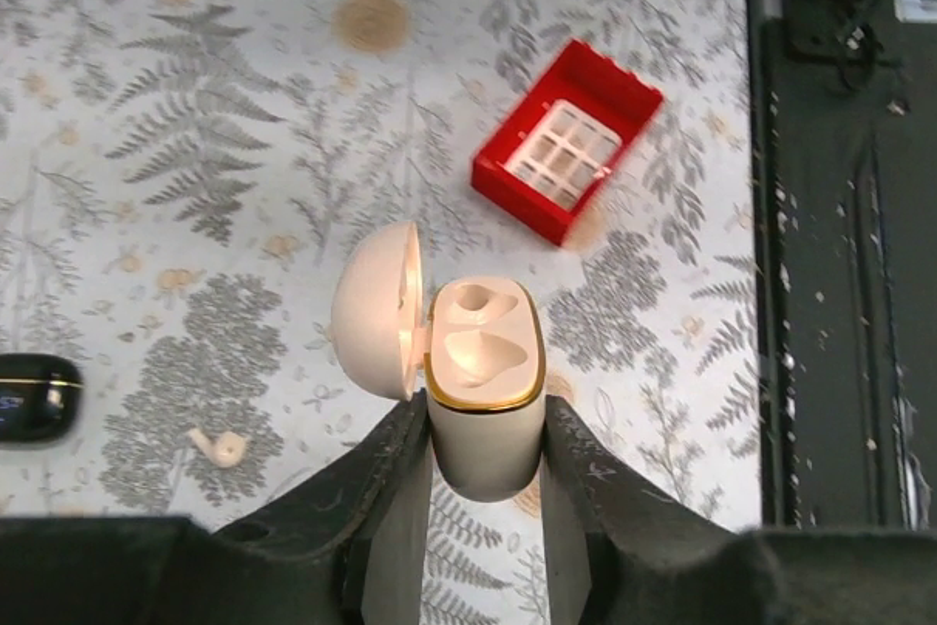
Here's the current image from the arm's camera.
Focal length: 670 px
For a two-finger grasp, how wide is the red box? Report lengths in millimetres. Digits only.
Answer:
66
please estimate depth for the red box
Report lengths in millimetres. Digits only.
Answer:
388
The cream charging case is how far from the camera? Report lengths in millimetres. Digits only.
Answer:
126
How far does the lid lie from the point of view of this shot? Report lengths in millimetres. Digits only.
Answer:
110
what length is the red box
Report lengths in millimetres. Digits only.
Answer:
104
